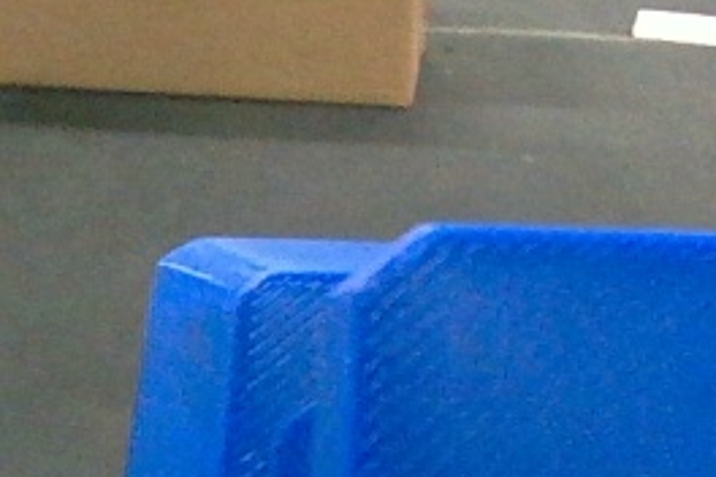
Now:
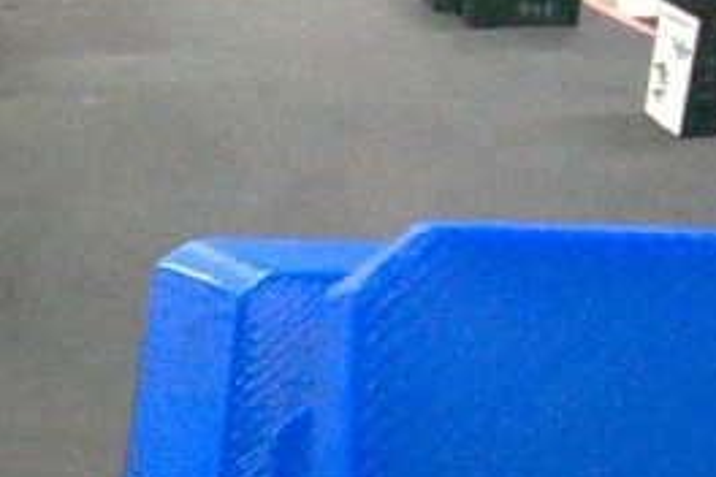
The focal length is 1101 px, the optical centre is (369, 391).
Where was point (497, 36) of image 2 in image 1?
out of view
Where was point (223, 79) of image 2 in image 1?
[649, 145]
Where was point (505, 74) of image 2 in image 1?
out of view
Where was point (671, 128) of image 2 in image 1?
out of view
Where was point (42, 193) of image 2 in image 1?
hidden
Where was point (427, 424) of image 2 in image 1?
moved
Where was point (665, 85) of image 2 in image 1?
out of view
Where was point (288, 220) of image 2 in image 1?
out of view
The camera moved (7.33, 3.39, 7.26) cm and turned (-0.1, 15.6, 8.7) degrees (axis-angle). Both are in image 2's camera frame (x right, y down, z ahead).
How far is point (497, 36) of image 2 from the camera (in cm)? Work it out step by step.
Match in image 1: out of view, so can't triangulate
Depth ≈ 123.3 cm
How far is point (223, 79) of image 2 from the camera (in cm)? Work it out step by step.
Match in image 1: (649, 145)
Lens distortion: small
Corrected for the turn = (649, 145) rotated by (0.1, -15.6, -8.7) degrees = (305, 133)
Disparity in x = 305 - 223 = 82 px
Pixels from centre = 305 - 369 = -64 px
Depth = (focal length * move right - pixels from centre * move ahead) / disparity = (1101 * 7.33 - (-64) * 7.26) / 82 = (8070.33 - (-464.64)) / 82 = 8534.97 / 82 = 104.1 cm
